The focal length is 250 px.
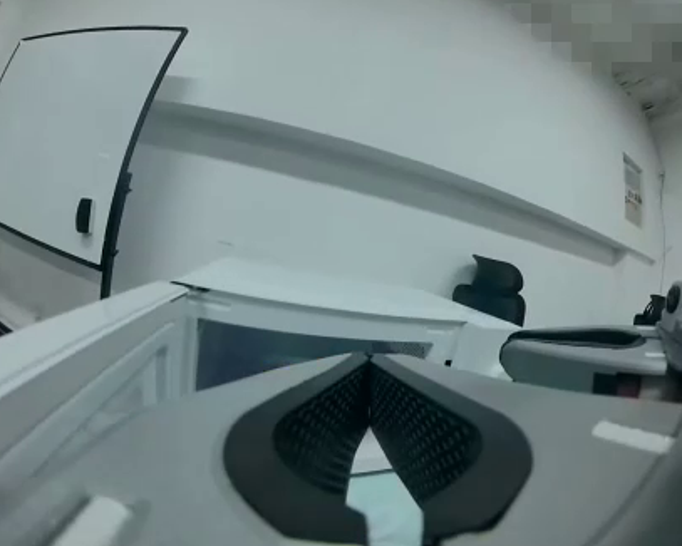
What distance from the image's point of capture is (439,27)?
0.868 meters

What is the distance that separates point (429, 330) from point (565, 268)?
168.0cm

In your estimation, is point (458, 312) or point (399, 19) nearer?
point (458, 312)

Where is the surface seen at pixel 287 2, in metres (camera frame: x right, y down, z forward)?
(-0.292, -1.227, 0.770)

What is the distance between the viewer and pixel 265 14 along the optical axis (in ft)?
2.528

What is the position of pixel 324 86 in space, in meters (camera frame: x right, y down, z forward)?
(-0.084, -0.749, 0.855)

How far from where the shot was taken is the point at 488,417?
6.0cm

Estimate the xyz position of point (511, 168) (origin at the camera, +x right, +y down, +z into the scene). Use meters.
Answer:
(0.840, -0.498, 1.005)

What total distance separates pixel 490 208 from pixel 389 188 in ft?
1.907

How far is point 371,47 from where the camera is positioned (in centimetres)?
85.2

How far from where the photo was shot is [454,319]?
1.049ft

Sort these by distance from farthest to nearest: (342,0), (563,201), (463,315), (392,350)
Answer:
(563,201) → (342,0) → (392,350) → (463,315)

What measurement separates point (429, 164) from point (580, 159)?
1151 mm

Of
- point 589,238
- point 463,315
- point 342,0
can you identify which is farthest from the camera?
point 589,238

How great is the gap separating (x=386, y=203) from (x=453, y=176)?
1.092 ft

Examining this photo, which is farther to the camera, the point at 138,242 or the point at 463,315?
the point at 138,242

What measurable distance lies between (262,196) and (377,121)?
0.582 m

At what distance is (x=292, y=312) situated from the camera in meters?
0.266

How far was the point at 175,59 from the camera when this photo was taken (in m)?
0.756

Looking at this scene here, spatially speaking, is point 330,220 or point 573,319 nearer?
point 330,220

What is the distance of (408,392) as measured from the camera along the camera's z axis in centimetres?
8.4

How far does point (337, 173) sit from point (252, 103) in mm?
461

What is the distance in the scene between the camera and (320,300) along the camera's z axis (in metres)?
0.297
